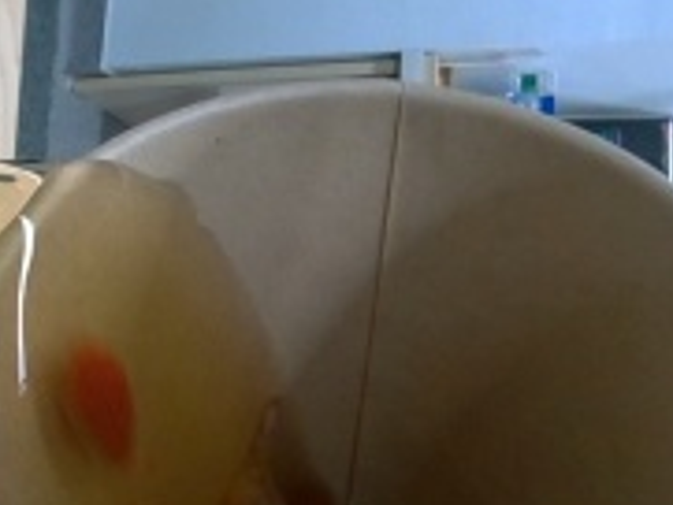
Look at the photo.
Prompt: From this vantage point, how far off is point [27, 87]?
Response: 148 cm.

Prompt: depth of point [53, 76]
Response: 157 cm.

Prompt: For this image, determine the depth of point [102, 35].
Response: 162 cm.

